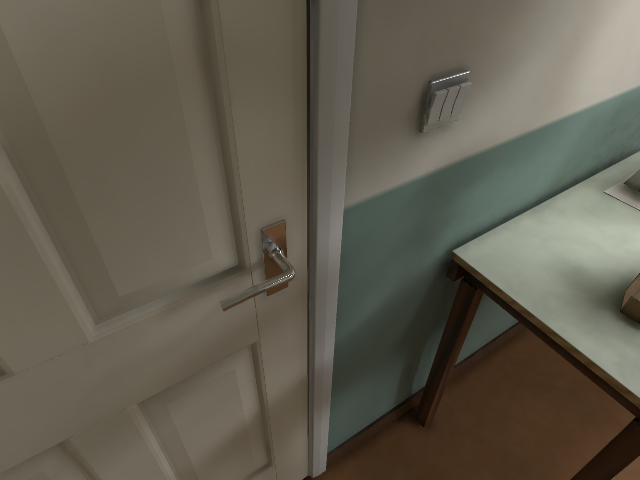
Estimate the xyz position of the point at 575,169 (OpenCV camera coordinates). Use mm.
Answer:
(695, -192, 1210)

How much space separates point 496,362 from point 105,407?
147.9 centimetres

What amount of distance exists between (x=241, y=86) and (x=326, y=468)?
130.4 centimetres

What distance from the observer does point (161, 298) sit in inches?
25.05

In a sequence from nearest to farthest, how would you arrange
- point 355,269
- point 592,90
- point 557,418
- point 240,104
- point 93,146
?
1. point 93,146
2. point 240,104
3. point 355,269
4. point 592,90
5. point 557,418

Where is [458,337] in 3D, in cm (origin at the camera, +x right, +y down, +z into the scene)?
(36.9, 26.0, 118.5)

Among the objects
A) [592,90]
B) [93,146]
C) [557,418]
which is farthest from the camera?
[557,418]

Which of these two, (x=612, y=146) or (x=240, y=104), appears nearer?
(x=240, y=104)

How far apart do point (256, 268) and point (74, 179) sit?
30.3 centimetres

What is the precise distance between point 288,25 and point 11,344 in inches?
19.41

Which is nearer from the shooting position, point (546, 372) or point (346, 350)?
point (346, 350)

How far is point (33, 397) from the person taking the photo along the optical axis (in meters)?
0.594

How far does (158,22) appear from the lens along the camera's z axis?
16.64 inches

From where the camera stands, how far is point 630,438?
33.22 inches

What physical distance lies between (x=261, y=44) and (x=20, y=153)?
0.875 feet

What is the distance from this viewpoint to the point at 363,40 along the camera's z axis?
56.4 centimetres

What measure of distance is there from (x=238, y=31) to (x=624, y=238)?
3.429 ft

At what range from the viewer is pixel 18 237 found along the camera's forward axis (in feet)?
1.511

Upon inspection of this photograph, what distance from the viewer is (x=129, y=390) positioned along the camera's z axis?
695 millimetres

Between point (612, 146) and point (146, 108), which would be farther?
point (612, 146)

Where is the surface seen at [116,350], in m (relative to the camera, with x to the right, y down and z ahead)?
(-0.289, 0.157, 0.630)

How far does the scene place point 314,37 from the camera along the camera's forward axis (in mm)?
520

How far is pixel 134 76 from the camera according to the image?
0.438 meters
